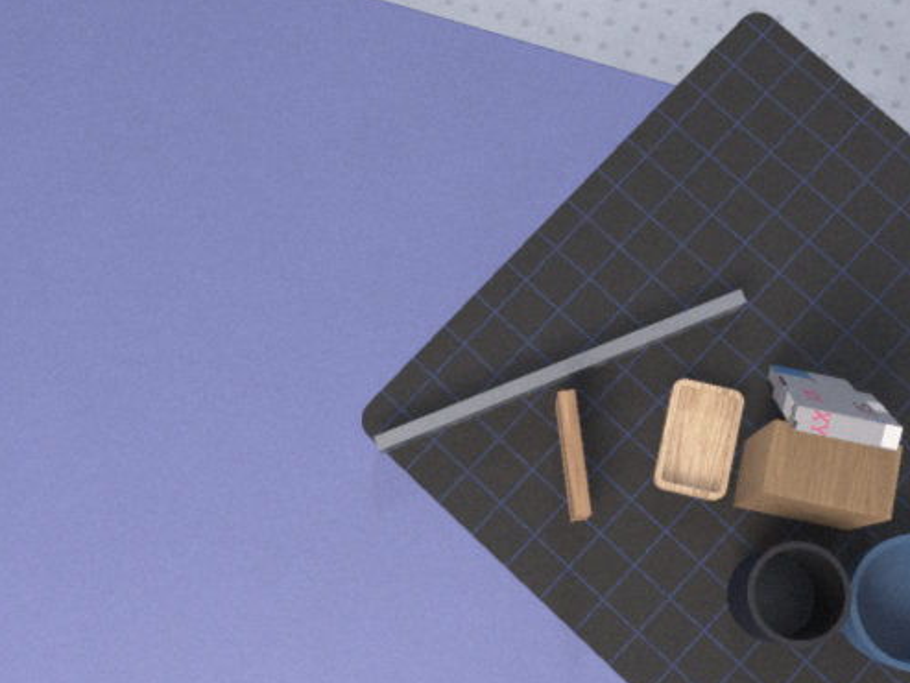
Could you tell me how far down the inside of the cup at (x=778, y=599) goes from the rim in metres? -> 0.072
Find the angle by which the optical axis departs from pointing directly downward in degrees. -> 11
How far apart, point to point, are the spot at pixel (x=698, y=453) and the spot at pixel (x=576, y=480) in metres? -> 0.094
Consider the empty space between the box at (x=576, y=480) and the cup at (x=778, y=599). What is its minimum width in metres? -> 0.094
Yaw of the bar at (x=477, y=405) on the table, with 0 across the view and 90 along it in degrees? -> 22
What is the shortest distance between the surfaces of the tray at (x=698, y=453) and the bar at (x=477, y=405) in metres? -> 0.029
